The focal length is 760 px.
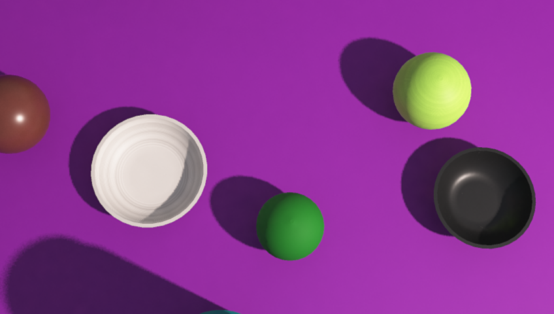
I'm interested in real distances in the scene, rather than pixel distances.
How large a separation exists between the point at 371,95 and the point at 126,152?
0.226 meters

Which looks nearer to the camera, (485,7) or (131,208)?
(131,208)

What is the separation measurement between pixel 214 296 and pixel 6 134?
217mm

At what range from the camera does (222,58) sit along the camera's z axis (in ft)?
2.287

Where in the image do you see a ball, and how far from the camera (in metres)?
[290, 226], 0.607 metres

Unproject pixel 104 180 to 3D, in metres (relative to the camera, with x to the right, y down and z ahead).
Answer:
(-0.148, 0.020, 0.655)

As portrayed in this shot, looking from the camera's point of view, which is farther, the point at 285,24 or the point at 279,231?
the point at 285,24

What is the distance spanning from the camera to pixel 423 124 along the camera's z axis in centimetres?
64.9

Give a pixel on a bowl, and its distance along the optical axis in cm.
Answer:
(485, 197), 67.2 cm

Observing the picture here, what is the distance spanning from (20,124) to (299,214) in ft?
0.778

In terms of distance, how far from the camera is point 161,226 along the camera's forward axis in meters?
0.660

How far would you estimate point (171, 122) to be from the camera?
65.8 cm

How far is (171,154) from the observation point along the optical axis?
2.200ft

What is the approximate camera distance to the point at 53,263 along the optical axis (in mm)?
650

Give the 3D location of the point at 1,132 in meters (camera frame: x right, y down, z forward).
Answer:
(-0.222, -0.020, 0.615)

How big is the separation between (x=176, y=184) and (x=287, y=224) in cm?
11.6

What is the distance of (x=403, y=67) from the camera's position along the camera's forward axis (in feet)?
2.143

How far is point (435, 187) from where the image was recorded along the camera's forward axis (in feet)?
2.132
